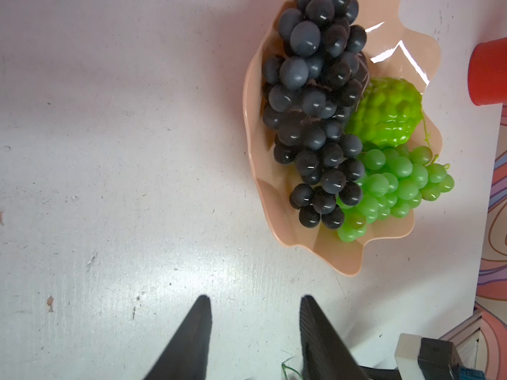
### Which horizontal direction in the frame should the gripper slide to get away from the bumpy lime-green ball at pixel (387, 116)?
1: right
2: left
2

### As pictured, are the gripper fingers to the left or the right of the fruit bowl at pixel (402, 53)?
1: left
2: right
1

### The fruit bowl at pixel (402, 53) is the goal: which vertical direction on screen gets the bumpy lime-green ball there?
1: down
2: up
2

### Looking at this image, if the gripper moves 20 in forward, will the fingertips stop short of the fruit bowl at pixel (402, 53)?
1: No
2: Yes
1

